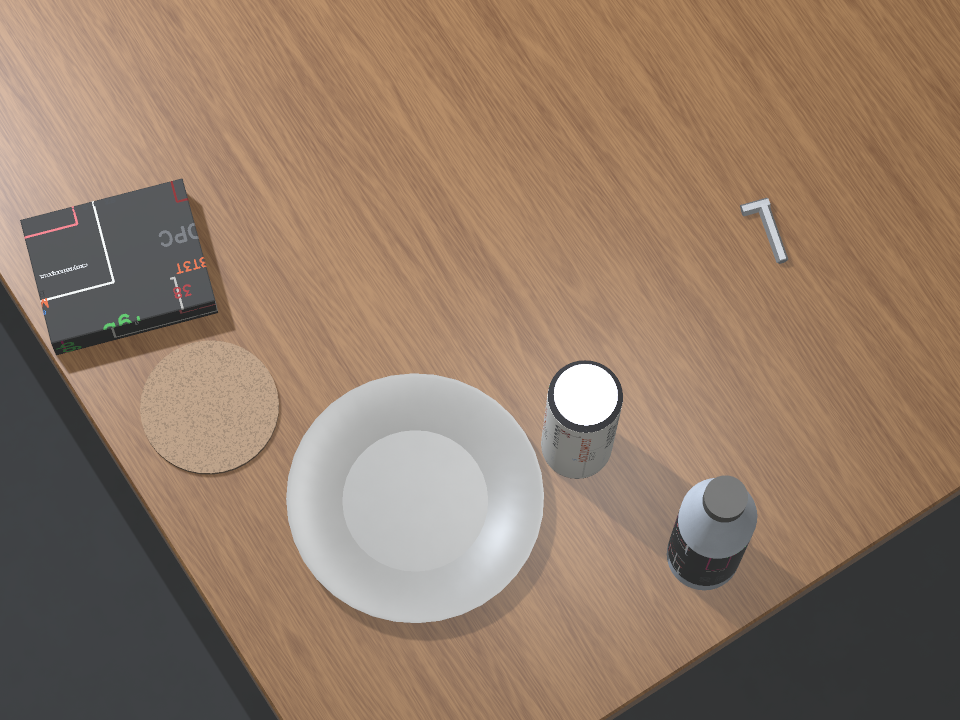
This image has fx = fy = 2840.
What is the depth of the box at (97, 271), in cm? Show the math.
True span: about 12.5 cm
Endpoints: (37, 287), (200, 245)
Apparent span = sqrt((200 - 37)^2 + (287 - 245)^2) = 168 px
Depth = focal length * true span / apparent span = 2840 * 12.5 / 168 = 211.3 cm
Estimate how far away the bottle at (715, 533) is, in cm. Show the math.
True span: about 5.2 cm
Endpoints: (677, 517), (746, 547)
Apparent span = sqrt((746 - 677)^2 + (547 - 517)^2) = 75 px
Depth = focal length * true span / apparent span = 2840 * 5.2 / 75 = 196.9 cm
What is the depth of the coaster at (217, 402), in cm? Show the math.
True span: about 10.2 cm
Endpoints: (148, 437), (271, 376)
Apparent span = sqrt((271 - 148)^2 + (437 - 376)^2) = 137 px
Depth = focal length * true span / apparent span = 2840 * 10.2 / 137 = 211.4 cm
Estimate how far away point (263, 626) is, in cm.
207.5
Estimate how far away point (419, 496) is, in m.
2.10
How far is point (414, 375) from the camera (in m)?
2.12
